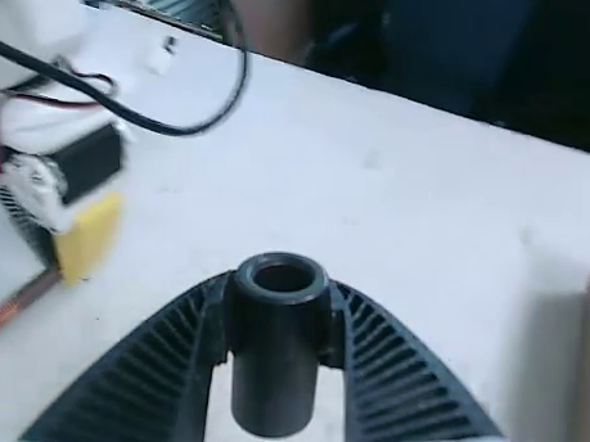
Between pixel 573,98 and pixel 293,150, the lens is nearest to pixel 293,150.
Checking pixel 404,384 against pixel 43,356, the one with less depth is pixel 404,384.
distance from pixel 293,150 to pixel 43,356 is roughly 21.5 cm
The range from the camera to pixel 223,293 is 12.8 cm.
